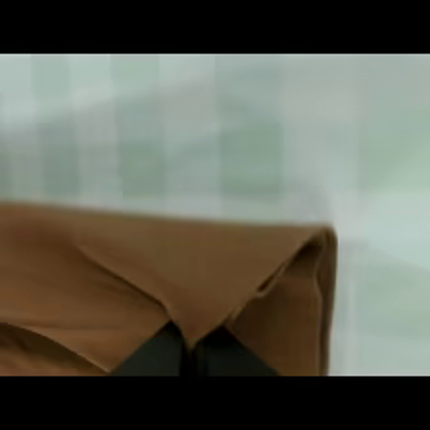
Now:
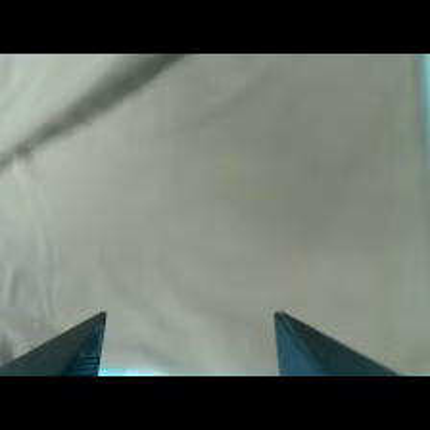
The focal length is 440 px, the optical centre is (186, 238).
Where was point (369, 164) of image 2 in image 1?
out of view
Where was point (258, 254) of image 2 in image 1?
out of view
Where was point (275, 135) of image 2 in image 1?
out of view
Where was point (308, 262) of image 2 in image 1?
out of view
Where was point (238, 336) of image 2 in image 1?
out of view
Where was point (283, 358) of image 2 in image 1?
on the gripper
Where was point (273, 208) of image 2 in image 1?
out of view
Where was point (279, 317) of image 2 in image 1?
on the gripper
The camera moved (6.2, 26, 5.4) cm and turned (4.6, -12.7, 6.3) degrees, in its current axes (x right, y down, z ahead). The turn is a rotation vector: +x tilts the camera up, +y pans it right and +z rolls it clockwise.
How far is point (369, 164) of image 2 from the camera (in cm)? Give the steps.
In image 1: out of view, so can't triangulate
Estimated depth: about 21.1 cm
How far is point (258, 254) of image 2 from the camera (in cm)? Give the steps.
In image 1: out of view, so can't triangulate
Estimated depth: about 26.2 cm
